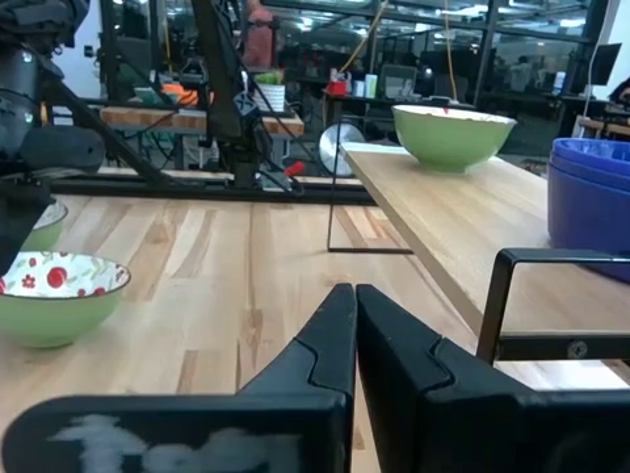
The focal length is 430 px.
Work out how far the surface at 572,162 is from the camera's viewpoint. Tell me briefly. Looks like 0.218m.
Roughly how much farther back than the surface at 532,258 is the surface at 523,92? Tell me briefly. About 3.408m further away.
How far is the surface at 532,258 located from the surface at 221,82? Tell me briefly. That's roughly 0.595m.
